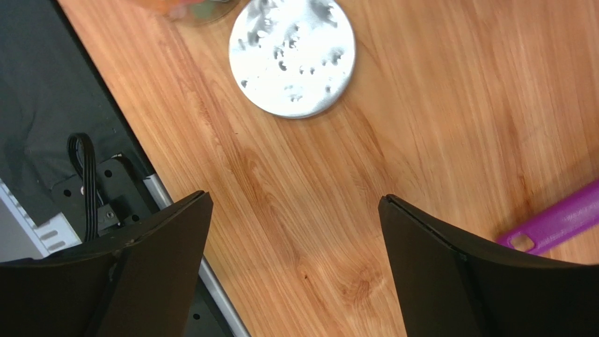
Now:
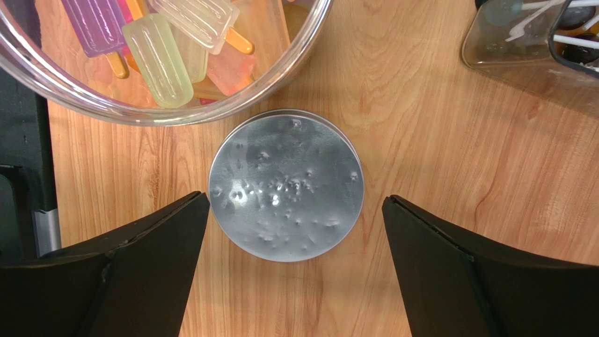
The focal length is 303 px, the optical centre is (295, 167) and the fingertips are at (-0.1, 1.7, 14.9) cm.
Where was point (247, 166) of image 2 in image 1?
[251, 44]
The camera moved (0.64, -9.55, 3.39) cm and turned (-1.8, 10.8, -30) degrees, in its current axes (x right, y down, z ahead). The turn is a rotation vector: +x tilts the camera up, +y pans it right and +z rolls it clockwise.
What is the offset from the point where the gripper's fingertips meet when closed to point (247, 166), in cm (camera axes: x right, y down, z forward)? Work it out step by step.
Same point in image 1: (251, 44)
Lens distortion: small
Corrected for the turn = (251, 44) rotated by (1.8, -10.8, 30) degrees = (266, 9)
Shift in y = 9 - 166 = -157 px
Pixels from centre = 9 - 167 = -158 px
Depth = (focal length * move down - pixels from centre * move ahead) / shift = (303 * (-9.55) - (-158) * 3.39) / (-157) = (-2893.65 - (-535.62)) / (-157) = -2358.03 / (-157) = 15.0 cm
Right of the camera = (x - centre x) * depth / focal length = (247 - 295) * 15.0 / 303 = -2.4 cm
Down from the camera = (y - centre y) * depth / focal length = (166 - 167) * 15.0 / 303 = 0.0 cm
From the fingertips = (right, down, depth) - fingertips = (-2.4, 0.0, 15.0) - (-0.1, 1.7, 14.9) = (-2.3, -1.7, 0.1) cm
Is that point where the fingertips would close? maybe
